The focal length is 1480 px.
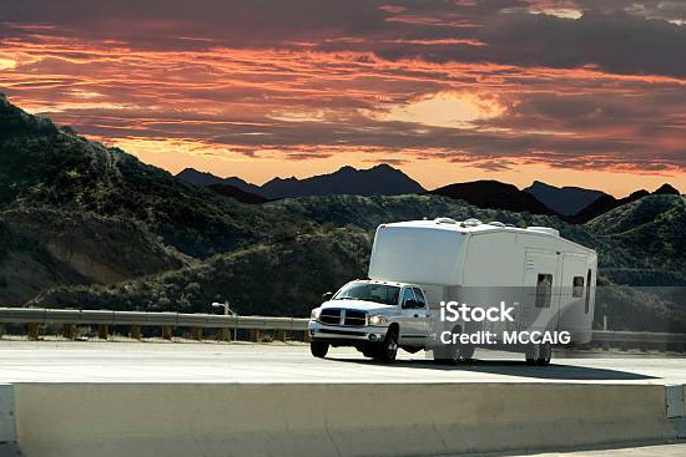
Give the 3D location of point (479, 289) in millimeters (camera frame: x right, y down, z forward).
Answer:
(3015, 1349, 32653)

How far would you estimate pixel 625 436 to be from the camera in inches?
734

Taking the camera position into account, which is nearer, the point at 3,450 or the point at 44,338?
the point at 3,450

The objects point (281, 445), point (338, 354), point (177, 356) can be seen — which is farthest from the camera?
point (338, 354)

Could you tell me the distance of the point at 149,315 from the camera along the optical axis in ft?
133

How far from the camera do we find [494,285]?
33.1m

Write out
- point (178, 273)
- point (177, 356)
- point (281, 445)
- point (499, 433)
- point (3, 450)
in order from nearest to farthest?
point (3, 450)
point (281, 445)
point (499, 433)
point (177, 356)
point (178, 273)

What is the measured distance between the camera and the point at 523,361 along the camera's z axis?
3728 centimetres

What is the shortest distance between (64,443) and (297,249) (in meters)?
66.8

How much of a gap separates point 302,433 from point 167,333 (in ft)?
90.0

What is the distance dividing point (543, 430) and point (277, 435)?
4.50m

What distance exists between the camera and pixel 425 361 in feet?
111

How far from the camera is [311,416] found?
577 inches

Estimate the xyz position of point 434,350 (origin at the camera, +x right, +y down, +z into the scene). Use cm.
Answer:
(206, 274, 3318)

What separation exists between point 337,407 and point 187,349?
20.9 meters

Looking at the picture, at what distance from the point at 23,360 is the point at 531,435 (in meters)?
12.3

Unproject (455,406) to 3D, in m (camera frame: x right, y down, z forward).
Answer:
(1.26, 1.99, 16.46)

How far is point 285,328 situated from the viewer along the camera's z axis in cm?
4453

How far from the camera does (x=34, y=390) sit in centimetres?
1219

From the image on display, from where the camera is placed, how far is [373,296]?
32.0 m

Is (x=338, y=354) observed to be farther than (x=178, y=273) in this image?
No

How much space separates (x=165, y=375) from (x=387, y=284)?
937 cm
